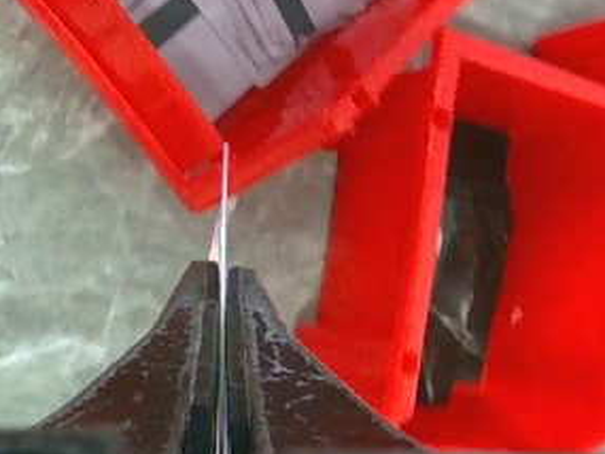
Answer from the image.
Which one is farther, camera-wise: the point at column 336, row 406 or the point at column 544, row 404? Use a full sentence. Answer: Of the point at column 336, row 406 and the point at column 544, row 404, the more distant from the viewpoint is the point at column 544, row 404.
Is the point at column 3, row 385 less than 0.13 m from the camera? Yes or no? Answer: No.
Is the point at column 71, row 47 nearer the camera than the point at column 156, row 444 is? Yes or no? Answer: No.
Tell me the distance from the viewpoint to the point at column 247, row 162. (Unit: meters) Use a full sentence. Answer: The point at column 247, row 162 appears at a camera distance of 0.297 m.
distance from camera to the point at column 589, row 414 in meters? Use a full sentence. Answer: From the viewpoint of this photo, the point at column 589, row 414 is 0.360 m away.
